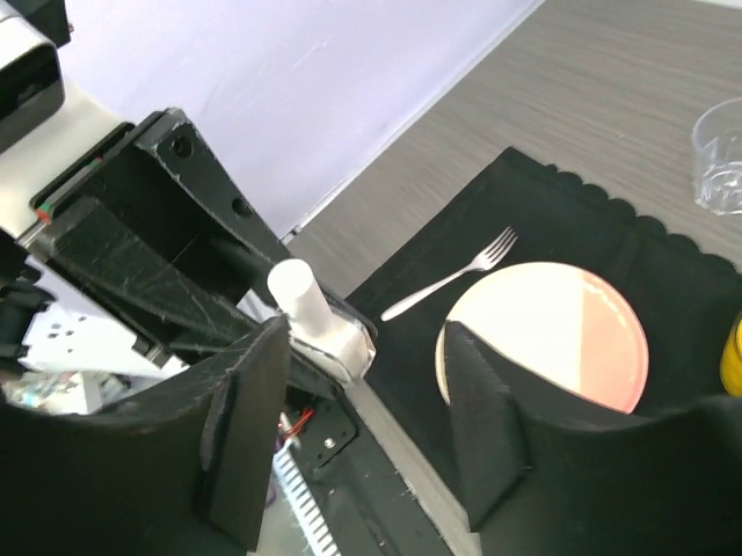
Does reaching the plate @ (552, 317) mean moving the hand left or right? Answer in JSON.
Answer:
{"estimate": "right"}
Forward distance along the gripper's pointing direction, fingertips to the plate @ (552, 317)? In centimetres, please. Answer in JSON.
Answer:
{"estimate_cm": 19.5}
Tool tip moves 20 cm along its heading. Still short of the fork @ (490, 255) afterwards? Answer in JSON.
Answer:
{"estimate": true}
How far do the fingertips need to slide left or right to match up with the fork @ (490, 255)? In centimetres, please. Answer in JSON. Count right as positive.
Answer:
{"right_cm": 14.6}
